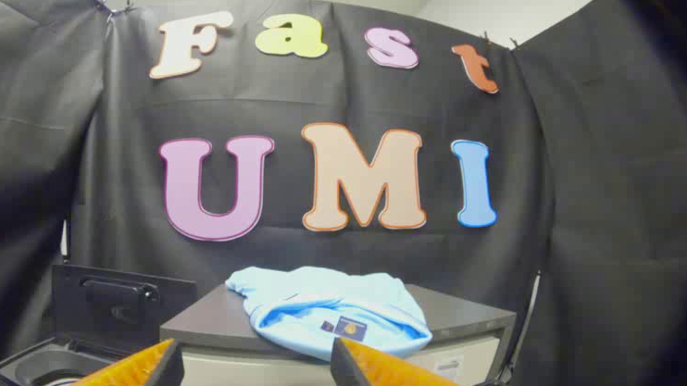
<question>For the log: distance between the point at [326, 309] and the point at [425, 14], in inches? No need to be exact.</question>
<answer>Estimated: 71 in.</answer>
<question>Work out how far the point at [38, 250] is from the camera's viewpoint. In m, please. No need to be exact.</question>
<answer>0.44 m from the camera.</answer>
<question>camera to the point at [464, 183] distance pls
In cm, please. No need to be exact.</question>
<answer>86 cm from the camera.</answer>
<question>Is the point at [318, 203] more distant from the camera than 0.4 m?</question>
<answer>yes</answer>
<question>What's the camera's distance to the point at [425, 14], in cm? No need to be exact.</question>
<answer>Somewhere near 142 cm.</answer>
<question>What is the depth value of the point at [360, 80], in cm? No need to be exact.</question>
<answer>It's about 85 cm away.</answer>
